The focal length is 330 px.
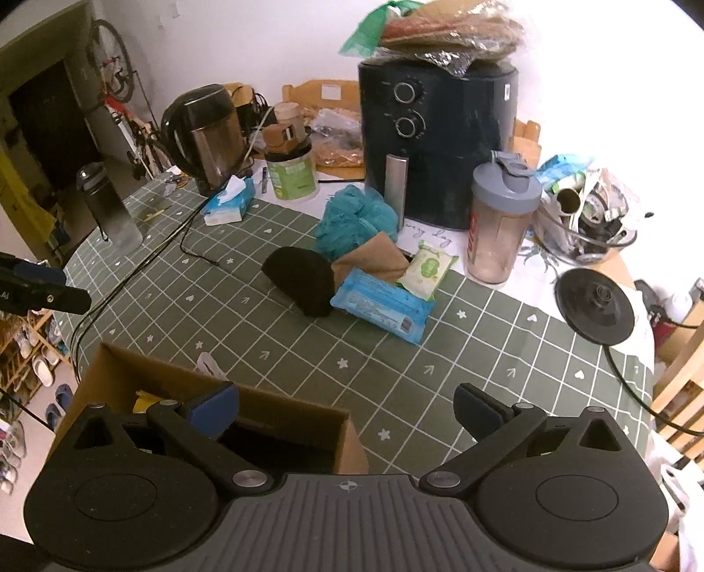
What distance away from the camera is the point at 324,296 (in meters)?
0.43

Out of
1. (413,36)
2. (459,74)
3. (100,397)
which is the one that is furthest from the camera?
(459,74)

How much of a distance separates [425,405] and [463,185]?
0.32 m

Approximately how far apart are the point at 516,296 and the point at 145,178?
2.41 meters

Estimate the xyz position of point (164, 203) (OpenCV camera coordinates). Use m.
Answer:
(-0.470, -0.258, 0.724)

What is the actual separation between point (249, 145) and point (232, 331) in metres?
0.49

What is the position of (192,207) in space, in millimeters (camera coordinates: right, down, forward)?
(-364, -230, 691)

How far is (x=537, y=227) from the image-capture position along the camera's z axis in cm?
46.7

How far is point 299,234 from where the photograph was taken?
56.2 cm

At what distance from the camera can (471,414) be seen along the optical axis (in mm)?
119

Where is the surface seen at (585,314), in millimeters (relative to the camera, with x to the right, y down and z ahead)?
(335, 13, 378)

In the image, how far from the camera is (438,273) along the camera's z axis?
446 millimetres

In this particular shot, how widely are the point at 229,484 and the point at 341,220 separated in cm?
41.1

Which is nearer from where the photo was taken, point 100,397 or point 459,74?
point 100,397

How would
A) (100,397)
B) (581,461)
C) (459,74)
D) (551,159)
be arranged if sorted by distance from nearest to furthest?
1. (581,461)
2. (100,397)
3. (459,74)
4. (551,159)

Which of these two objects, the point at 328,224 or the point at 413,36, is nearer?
the point at 413,36

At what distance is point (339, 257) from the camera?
45.8cm

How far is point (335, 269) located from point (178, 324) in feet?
0.84

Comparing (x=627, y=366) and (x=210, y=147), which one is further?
(x=210, y=147)

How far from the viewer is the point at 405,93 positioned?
0.37m

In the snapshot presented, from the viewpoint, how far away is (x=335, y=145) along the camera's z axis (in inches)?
27.89

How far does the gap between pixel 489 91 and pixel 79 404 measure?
581mm

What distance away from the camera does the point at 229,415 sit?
123mm
